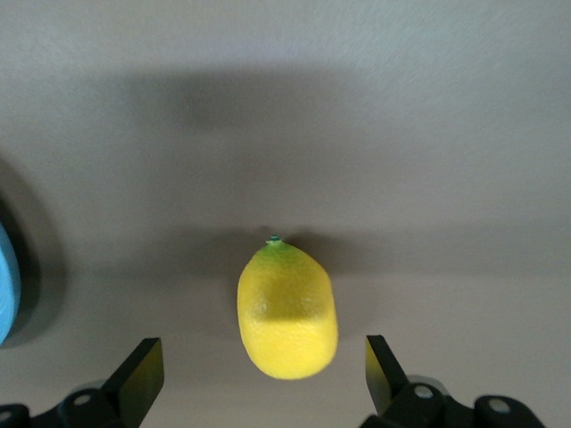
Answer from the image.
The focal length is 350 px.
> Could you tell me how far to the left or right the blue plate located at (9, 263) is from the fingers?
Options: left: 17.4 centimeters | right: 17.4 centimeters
left: 17.4 centimeters
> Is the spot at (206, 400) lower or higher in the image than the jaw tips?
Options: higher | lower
lower
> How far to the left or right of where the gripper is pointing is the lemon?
right: 1.1 centimeters
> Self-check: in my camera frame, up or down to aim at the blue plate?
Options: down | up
up
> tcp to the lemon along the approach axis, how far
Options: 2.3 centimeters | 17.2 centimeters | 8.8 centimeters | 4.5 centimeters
2.3 centimeters
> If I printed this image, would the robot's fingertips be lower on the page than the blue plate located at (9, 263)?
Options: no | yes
yes
